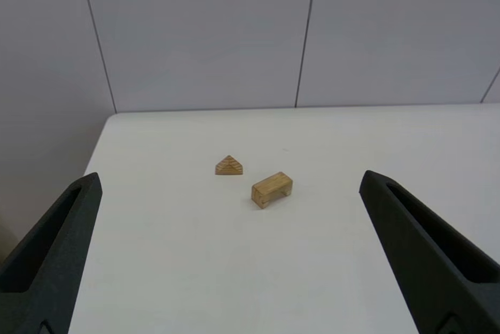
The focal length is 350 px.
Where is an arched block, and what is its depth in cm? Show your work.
Location: (271, 190)
Edges: (251, 200), (292, 179)
Apparent size = √((292 - 251)² + (200 - 179)²) = 46 px
Real size ≈ 7.0 cm
Depth = focal length · real size / apparent size = 350 · 7.0 / 46 = 53.3 cm
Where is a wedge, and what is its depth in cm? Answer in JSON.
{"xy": [229, 165], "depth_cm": 59.8}
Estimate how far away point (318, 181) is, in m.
0.582
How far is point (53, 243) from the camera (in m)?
0.087
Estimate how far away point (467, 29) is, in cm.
64.0
